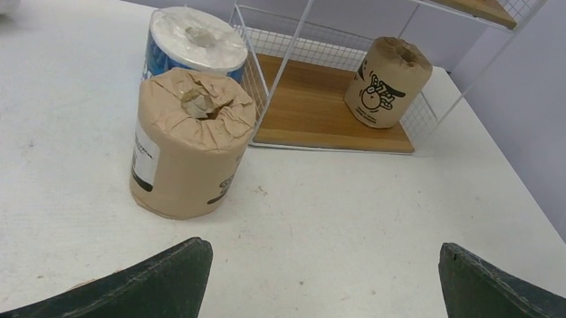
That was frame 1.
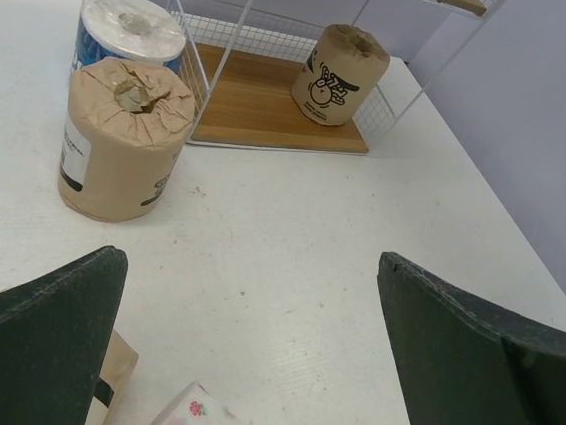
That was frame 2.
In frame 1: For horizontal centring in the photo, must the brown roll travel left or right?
right

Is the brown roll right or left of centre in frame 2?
left

